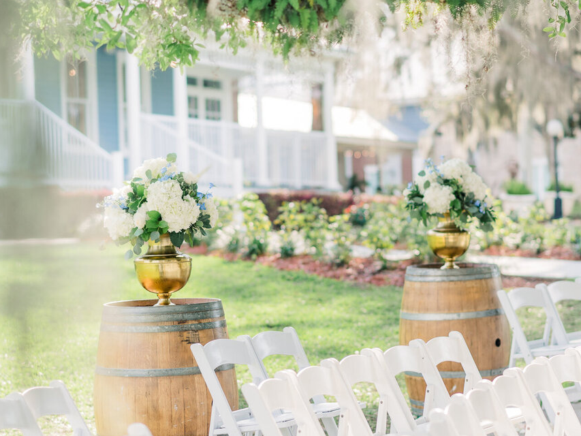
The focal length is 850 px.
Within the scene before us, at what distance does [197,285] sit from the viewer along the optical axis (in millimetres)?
10572

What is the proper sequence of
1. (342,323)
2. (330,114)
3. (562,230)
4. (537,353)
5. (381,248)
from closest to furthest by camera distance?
(537,353) < (342,323) < (381,248) < (562,230) < (330,114)

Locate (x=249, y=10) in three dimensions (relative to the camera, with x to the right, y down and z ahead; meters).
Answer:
(-0.18, -0.94, 3.88)

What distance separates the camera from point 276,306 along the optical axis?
9.97m

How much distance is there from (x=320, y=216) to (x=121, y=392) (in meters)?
8.86

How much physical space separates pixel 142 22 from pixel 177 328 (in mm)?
1887

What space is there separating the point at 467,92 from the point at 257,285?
671 centimetres

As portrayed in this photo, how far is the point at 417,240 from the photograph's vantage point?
11.8 meters

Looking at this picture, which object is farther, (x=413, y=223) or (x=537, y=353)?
(x=413, y=223)

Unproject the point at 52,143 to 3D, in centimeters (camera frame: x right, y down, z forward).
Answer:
(-52, -16, 187)

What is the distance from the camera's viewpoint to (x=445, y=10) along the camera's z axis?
4.18 meters

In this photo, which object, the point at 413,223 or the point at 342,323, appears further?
the point at 413,223

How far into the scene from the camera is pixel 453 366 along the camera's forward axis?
18.6 ft

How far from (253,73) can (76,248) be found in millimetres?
15015

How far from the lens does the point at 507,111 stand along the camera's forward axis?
50.6ft

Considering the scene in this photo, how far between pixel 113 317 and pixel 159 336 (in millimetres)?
269

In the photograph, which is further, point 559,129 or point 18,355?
point 559,129

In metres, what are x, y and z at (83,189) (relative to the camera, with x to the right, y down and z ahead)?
(-0.51, -0.07, 2.08)

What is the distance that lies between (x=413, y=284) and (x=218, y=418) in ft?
7.75

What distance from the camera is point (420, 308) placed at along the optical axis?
19.3ft

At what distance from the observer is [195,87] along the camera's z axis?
18468mm

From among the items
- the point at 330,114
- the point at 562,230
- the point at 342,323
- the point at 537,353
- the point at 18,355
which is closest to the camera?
the point at 18,355

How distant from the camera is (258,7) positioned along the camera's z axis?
382 cm
